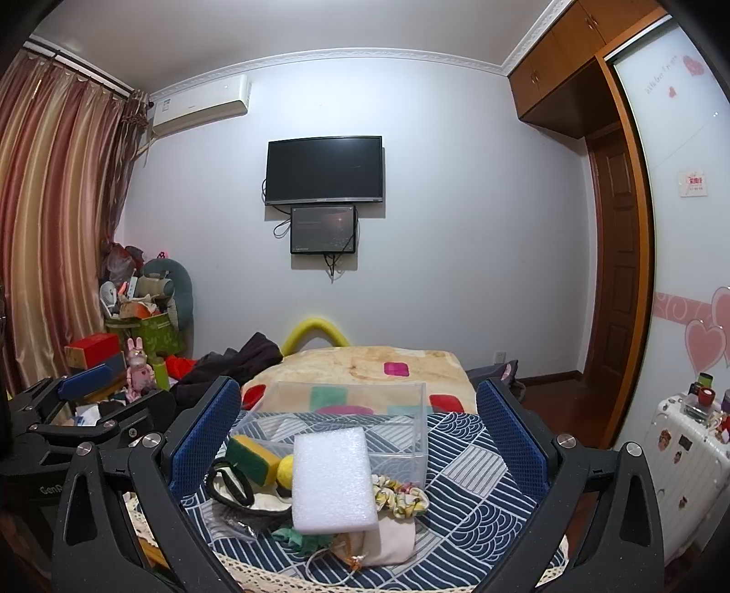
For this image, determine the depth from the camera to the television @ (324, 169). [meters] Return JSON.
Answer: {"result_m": 1.56}
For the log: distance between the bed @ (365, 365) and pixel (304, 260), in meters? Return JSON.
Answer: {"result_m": 0.97}
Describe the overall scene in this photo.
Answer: A bedroom is seen past the two dark jaws of a gripper, with a table covered in a blue and white patterned cloth in the foreground. On the table are a clear plastic container, a white foam block, a yellow and green sponge and other small items. Behind it are a bed, wall-mounted screens, an air conditioner and striped curtains.
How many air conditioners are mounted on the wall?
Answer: There is one air conditioner on the wall.
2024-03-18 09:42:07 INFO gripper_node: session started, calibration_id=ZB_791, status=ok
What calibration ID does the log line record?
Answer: ZB_791
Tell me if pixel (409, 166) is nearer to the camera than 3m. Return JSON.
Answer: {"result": true}
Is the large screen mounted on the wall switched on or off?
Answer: Off
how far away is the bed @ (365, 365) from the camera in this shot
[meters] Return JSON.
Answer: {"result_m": 0.95}
